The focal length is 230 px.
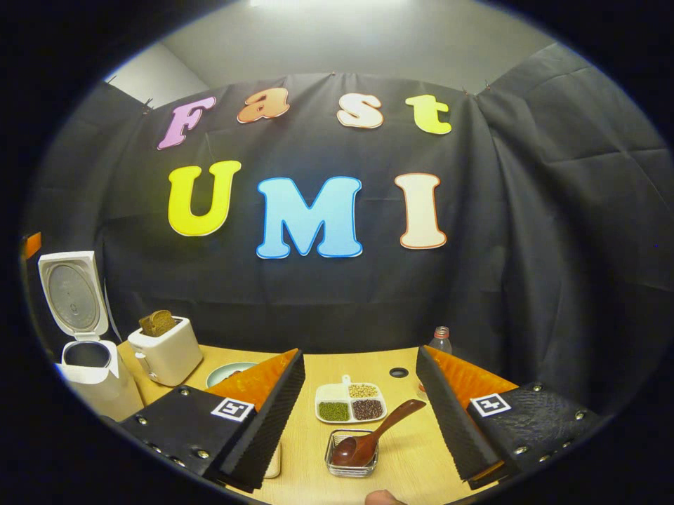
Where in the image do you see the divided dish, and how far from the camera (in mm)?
[349,402], 391 mm

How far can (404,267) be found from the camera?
28.52 inches

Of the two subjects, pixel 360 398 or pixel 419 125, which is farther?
pixel 419 125

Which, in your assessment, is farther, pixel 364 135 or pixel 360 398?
pixel 364 135

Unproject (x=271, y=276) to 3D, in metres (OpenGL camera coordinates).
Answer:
(-0.215, -0.089, -0.714)

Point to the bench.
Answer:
[397,463]

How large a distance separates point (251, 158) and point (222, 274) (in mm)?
475

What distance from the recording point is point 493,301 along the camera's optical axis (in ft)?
1.965

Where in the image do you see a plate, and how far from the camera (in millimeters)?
(225, 372), 489 millimeters

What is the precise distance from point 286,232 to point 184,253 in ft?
1.346

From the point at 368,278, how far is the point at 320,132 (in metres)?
0.630

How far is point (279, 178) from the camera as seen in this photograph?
2.358ft

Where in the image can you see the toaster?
(167, 351)

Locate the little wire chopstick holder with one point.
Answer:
[352, 470]

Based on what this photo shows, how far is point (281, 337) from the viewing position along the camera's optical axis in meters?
0.712

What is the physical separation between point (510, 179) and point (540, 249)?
31.7 centimetres

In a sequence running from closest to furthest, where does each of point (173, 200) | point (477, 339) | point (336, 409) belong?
point (336, 409), point (477, 339), point (173, 200)

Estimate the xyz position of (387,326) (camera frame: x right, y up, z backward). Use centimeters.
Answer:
(17.0, -28.7, -72.0)

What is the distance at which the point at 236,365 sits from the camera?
0.521 metres

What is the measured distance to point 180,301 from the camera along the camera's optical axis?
697mm

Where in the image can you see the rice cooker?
(90,367)

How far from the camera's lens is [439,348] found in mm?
371

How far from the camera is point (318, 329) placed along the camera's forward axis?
0.715 m
